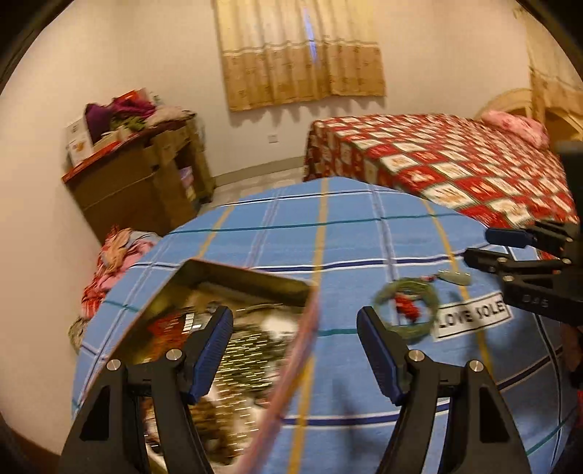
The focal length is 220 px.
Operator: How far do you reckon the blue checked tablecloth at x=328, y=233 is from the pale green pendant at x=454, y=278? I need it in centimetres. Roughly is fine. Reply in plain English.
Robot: distance from the blue checked tablecloth at x=328, y=233 to the pale green pendant at x=454, y=278 is roughly 16 cm
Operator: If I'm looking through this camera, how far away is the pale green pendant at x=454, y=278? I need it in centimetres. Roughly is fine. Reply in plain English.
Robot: The distance between the lens and the pale green pendant at x=454, y=278 is 19 cm.
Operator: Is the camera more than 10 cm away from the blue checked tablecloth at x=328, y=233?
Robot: yes
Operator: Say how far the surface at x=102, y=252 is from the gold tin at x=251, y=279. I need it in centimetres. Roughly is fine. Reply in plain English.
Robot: The actual distance between the surface at x=102, y=252 and the gold tin at x=251, y=279 is close to 106 cm.
